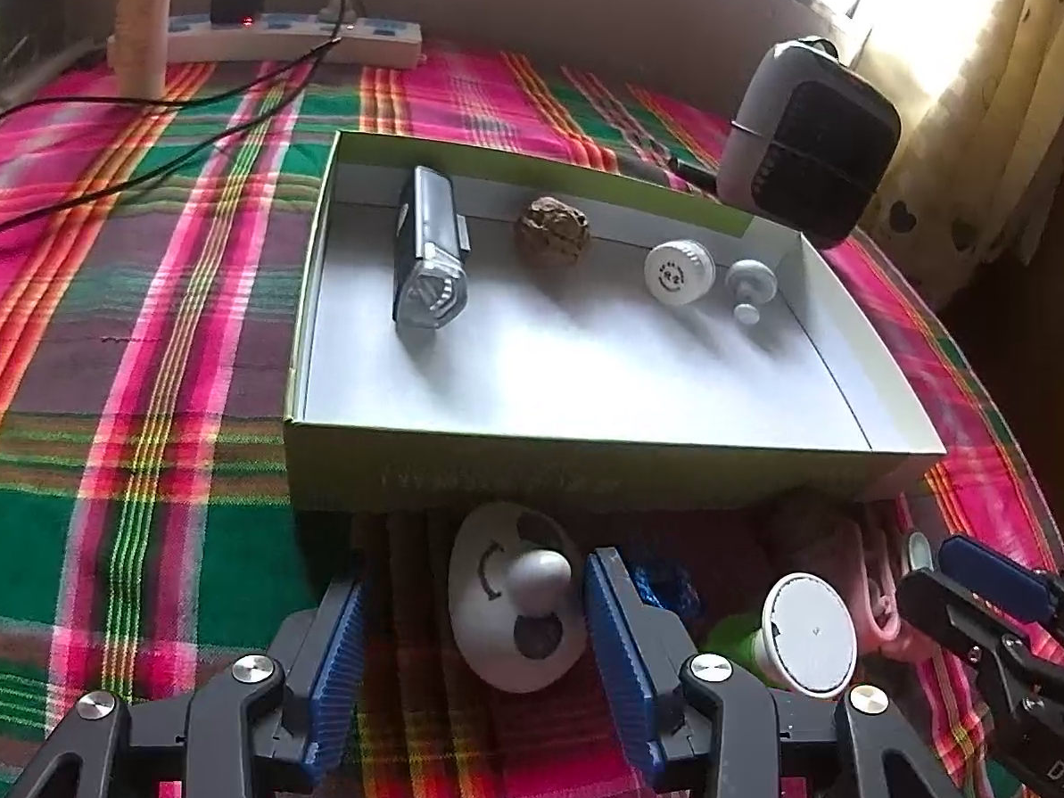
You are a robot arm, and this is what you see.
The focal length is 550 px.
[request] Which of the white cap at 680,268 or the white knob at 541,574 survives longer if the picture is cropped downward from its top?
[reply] The white knob
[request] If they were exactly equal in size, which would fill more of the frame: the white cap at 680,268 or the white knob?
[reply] The white knob
